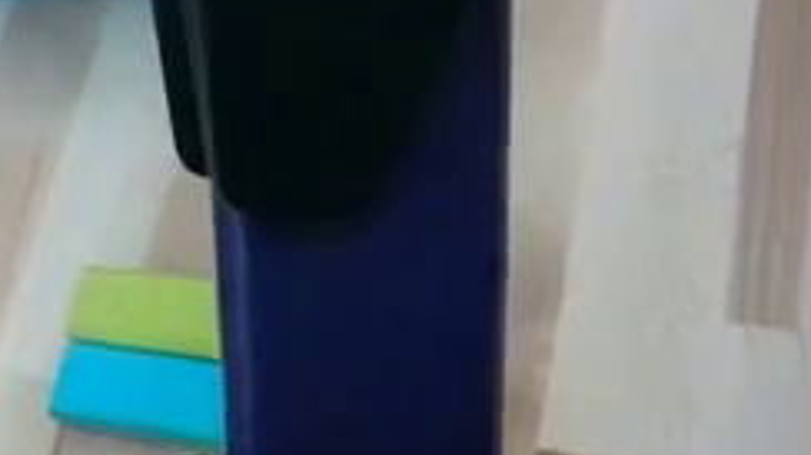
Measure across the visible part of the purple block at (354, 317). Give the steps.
Real span ≈ 2.3 cm
Edges: (225, 315), (501, 321)
Span in the image = sqrt((501 - 225)^2 + (321 - 315)^2) = 276 px
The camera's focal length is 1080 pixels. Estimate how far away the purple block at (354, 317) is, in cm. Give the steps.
Depth = focal length * real span / span in the image = 1080 * 2.3 / 276 = 9.0 cm
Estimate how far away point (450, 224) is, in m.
0.088
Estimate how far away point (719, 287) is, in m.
0.298
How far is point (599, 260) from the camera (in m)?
0.311
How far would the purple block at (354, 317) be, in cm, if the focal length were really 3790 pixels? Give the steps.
Depth = focal length * real span / span in the image = 3790 * 2.3 / 276 = 31.6 cm
